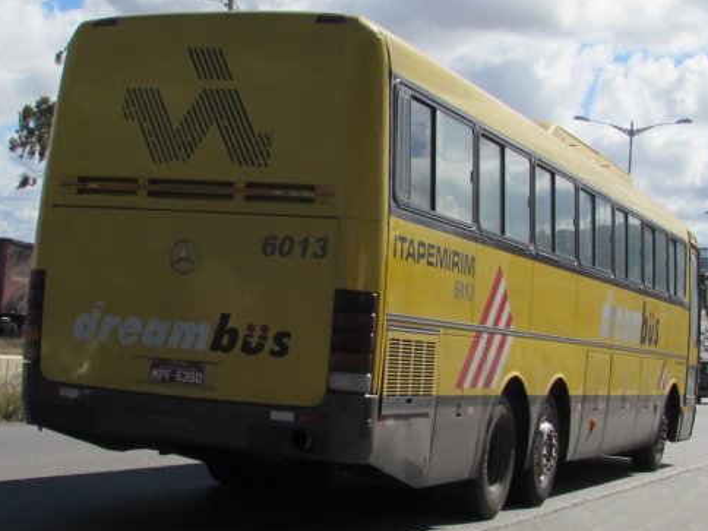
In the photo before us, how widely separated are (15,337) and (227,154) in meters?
33.9

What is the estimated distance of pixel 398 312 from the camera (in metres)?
7.31

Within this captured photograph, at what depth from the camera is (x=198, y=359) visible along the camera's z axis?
7.30 metres

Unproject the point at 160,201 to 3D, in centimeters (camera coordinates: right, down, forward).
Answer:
(-133, -44, 757)

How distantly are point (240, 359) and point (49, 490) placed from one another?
3.15 metres

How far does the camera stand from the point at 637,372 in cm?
1365

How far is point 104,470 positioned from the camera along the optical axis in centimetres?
1097

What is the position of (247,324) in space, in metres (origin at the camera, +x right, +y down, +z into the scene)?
(-0.69, 0.38, 7.24)

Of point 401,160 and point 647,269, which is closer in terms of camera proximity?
point 401,160

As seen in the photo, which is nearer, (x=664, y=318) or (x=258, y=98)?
(x=258, y=98)

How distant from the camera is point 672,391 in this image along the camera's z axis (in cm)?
1577

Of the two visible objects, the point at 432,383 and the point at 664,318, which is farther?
the point at 664,318

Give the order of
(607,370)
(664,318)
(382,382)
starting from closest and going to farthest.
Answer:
(382,382)
(607,370)
(664,318)

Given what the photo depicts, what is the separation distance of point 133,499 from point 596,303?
5276 millimetres

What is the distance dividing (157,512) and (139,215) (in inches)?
100

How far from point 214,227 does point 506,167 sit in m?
3.04

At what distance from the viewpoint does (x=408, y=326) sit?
746cm

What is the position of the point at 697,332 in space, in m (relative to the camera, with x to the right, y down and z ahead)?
(5.28, 1.04, 17.12)

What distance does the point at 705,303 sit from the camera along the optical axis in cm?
1796

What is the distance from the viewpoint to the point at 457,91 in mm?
8566

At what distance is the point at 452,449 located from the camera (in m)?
8.24

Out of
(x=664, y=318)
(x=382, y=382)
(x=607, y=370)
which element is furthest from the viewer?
(x=664, y=318)

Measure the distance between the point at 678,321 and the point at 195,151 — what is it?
33.0 feet
